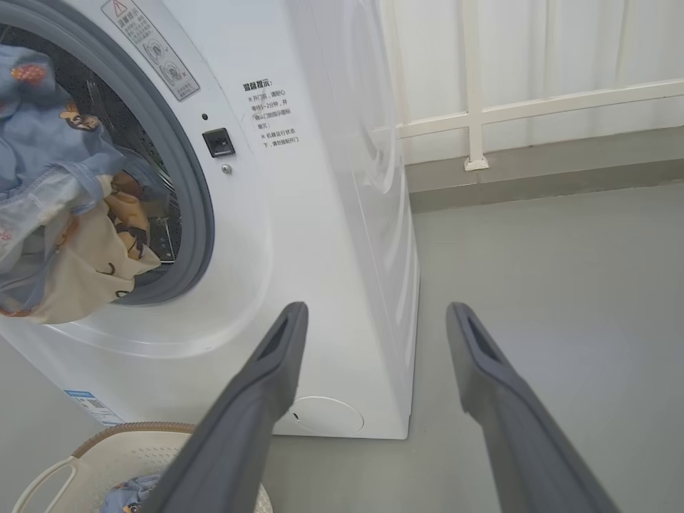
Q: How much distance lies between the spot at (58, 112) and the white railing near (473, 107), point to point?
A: My estimate is 87.9 centimetres.
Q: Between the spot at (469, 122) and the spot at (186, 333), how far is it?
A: Straight line: 84.5 centimetres.
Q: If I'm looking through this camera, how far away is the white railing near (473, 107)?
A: I'd say 88.7 centimetres.
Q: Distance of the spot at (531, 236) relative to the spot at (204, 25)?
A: About 78.2 centimetres apart.
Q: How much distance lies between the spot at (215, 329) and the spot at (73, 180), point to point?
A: Best guess: 21.8 centimetres.
